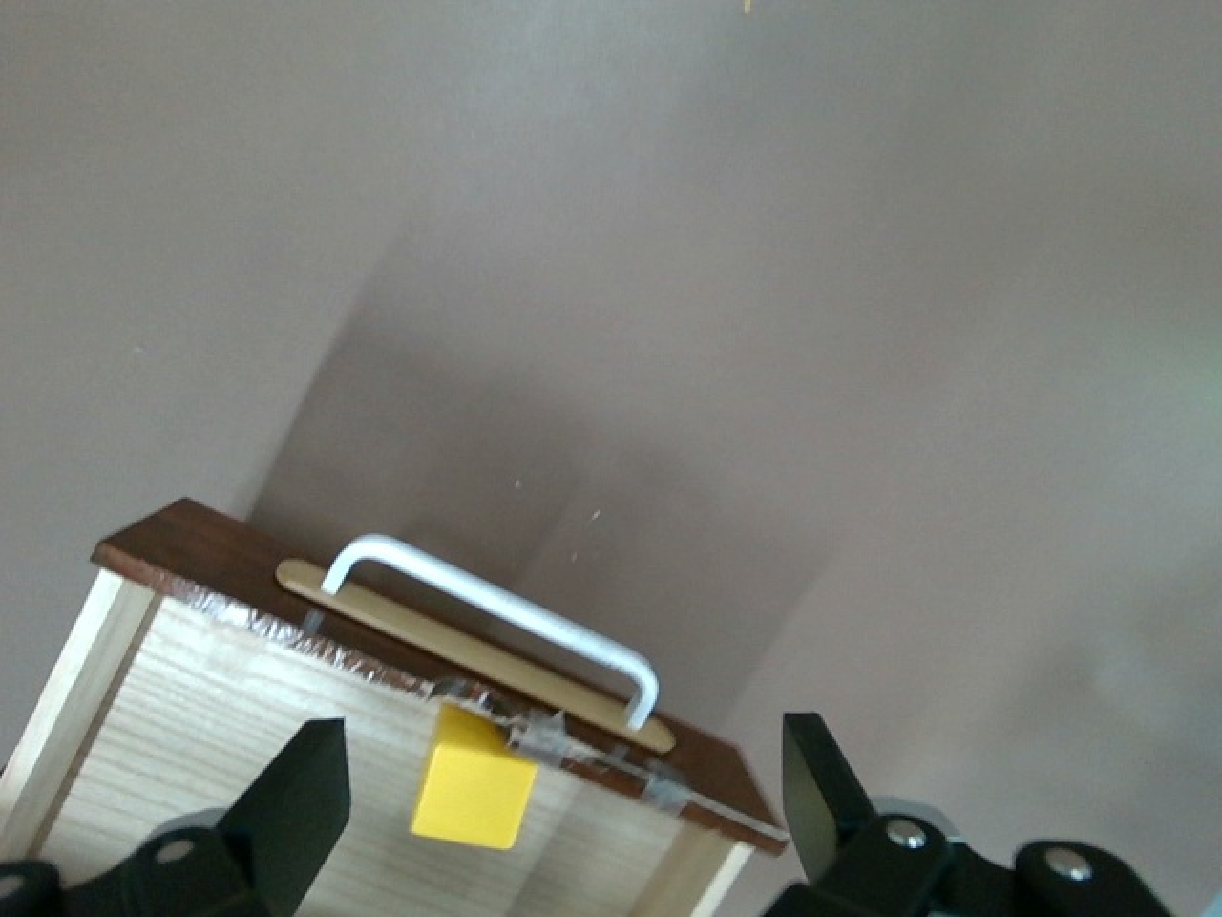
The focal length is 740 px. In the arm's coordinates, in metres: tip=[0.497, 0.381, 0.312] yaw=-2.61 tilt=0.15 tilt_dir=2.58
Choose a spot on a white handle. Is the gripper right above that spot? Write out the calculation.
White handle: at (405, 558)
Spot straight below the gripper: (557, 433)
Gap right in the image ≈ -0.068 m
Gap up in the image ≈ -0.024 m
Image right, in the arm's axes = (cos(yaw), sin(yaw)) = (cos(-2.61), sin(-2.61)) = (-0.862, -0.507)
Image up, in the arm's axes = (-sin(yaw), cos(yaw)) = (0.507, -0.862)
Move = gap right × image right + gap up × image up = -0.068 × (-0.862, -0.507) + (-0.024) × (0.507, -0.862) = (0.046, 0.055) m
Goal = tip + move = (0.497, 0.381) + (0.046, 0.055) = (0.543, 0.436) m
Length of the move = √(0.046² + 0.055²) = 0.072 m
Lined up (within 0.02 m)? 0.072 ≥ 0.02, so no
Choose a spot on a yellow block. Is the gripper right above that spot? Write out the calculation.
Yellow block: at (478, 784)
Spot straight below the gripper: (557, 433)
Gap right in the image ≈ -0.041 m
Gap up in the image ≈ -0.125 m
Image right, in the arm's axes = (cos(yaw), sin(yaw)) = (cos(-2.61), sin(-2.61)) = (-0.862, -0.507)
Image up, in the arm's axes = (-sin(yaw), cos(yaw)) = (0.507, -0.862)
Move = gap right × image right + gap up × image up = -0.041 × (-0.862, -0.507) + (-0.125) × (0.507, -0.862) = (-0.028, 0.129) m
Goal = tip + move = (0.497, 0.381) + (-0.028, 0.129) = (0.469, 0.510) m
Length of the move = √((-0.028)² + 0.129²) = 0.132 m
Lined up (within 0.02 m)? 0.132 ≥ 0.02, so no
